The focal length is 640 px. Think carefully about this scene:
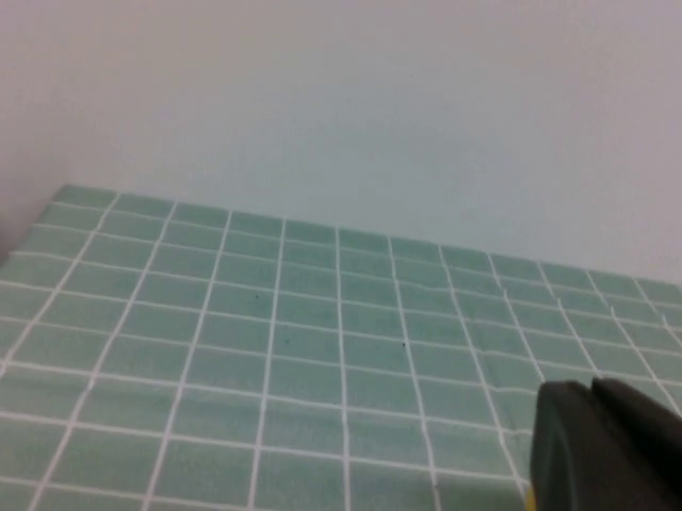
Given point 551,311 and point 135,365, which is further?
point 551,311

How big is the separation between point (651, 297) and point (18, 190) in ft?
1.87

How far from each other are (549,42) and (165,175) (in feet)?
1.09

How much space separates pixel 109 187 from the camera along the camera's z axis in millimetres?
553

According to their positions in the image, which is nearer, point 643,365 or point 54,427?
point 54,427

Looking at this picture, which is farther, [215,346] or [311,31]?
[311,31]

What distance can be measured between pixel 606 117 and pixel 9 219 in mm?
515

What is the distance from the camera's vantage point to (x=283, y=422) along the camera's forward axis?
356 mm

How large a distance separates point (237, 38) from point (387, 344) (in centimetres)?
26.0

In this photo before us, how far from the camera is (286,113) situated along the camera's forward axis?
1.719ft

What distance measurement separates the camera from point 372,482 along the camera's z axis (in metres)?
0.33

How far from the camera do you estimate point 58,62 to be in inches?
19.51

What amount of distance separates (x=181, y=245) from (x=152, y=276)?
0.05m

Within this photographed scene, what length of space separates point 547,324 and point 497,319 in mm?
43

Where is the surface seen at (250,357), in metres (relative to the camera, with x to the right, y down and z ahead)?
(-0.057, 0.062, 0.400)

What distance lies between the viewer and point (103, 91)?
0.51m

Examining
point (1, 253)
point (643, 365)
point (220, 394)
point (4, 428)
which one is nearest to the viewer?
point (4, 428)

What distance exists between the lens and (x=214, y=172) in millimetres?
551

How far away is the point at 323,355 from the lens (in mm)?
418

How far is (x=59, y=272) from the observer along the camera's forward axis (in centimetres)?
44.3

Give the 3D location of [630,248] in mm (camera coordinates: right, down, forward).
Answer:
(272, -10, 607)

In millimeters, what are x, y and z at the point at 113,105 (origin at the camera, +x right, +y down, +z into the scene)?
(-183, -123, 515)

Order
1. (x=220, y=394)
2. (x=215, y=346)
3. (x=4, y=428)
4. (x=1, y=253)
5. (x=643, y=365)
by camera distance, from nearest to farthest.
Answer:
1. (x=4, y=428)
2. (x=220, y=394)
3. (x=215, y=346)
4. (x=643, y=365)
5. (x=1, y=253)
